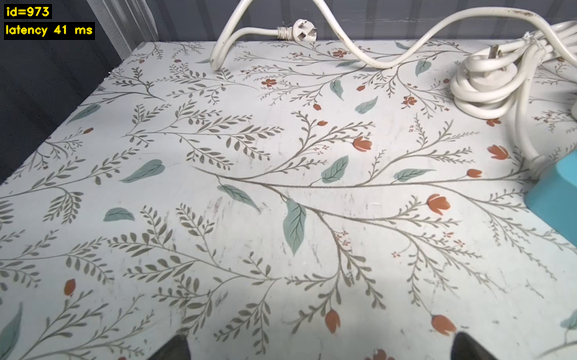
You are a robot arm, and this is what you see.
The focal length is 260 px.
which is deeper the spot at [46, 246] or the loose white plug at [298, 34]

the loose white plug at [298, 34]

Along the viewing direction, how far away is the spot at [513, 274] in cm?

13.2 centimetres

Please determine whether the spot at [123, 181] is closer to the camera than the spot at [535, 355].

no

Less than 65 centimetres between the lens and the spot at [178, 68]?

yes

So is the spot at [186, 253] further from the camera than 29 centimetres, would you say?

no

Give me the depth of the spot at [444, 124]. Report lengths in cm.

21.7 centimetres

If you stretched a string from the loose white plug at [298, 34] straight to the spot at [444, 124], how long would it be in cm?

22.5 centimetres

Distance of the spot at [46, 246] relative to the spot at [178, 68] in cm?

21.4 centimetres

